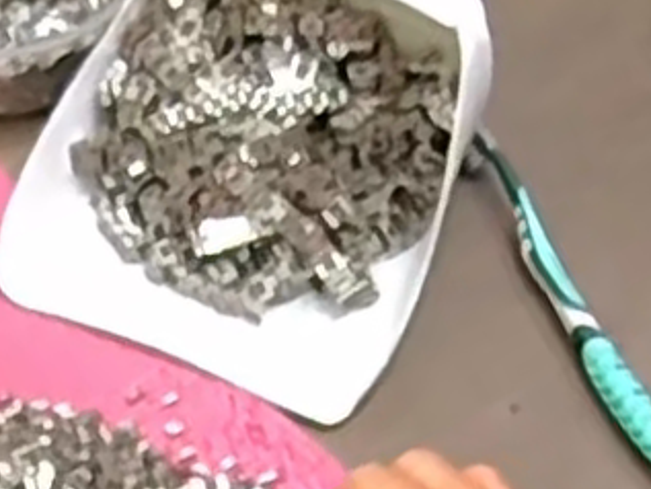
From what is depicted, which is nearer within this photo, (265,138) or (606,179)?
(265,138)

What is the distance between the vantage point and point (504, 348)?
1.709 ft

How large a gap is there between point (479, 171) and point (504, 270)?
0.155ft

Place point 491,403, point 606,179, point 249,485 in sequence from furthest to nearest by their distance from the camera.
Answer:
point 606,179 > point 491,403 > point 249,485

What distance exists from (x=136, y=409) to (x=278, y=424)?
49 millimetres

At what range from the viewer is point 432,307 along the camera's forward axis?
52.3 cm

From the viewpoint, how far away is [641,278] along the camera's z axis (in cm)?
55.0

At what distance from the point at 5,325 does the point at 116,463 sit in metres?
0.076

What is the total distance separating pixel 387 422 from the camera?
1.626ft

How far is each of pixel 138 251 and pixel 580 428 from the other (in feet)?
0.573

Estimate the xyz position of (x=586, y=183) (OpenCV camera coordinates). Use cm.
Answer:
(11.0, -2.6, 58.3)

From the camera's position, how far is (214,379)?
487mm

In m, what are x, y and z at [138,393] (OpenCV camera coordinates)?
(-0.066, 0.052, 0.477)

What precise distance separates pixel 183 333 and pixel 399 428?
0.085 meters

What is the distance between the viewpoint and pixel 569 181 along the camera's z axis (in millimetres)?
584

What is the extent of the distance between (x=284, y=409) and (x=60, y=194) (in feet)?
0.402

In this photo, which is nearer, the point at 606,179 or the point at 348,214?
the point at 348,214

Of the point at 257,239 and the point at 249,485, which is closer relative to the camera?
the point at 249,485

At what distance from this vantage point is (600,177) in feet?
1.920

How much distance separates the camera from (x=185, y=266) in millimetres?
508

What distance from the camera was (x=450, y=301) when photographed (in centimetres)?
52.7

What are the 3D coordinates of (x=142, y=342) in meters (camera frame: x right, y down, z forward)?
(-0.067, 0.035, 0.494)

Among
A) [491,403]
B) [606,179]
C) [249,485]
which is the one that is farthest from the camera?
[606,179]
